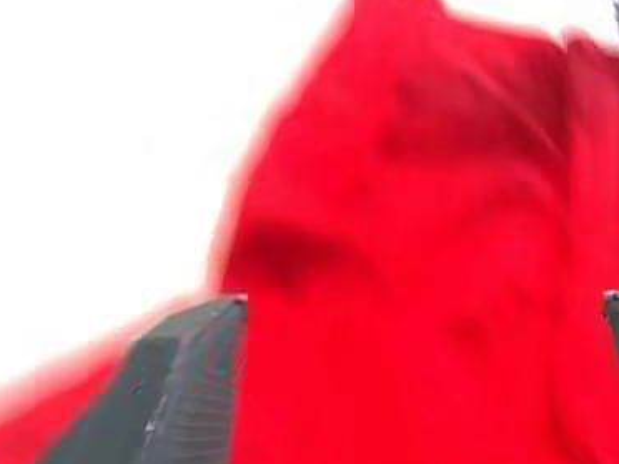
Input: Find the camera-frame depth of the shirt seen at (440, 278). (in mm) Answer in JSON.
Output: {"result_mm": 255}
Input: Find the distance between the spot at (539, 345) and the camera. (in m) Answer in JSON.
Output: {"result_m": 0.244}
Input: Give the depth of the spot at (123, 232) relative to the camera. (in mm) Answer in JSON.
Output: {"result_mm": 249}
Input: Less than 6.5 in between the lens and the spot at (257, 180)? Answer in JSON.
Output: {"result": false}
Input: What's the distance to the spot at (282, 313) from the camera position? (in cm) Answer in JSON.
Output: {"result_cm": 23.7}
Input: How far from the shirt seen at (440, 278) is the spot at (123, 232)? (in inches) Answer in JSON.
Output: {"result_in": 4.8}
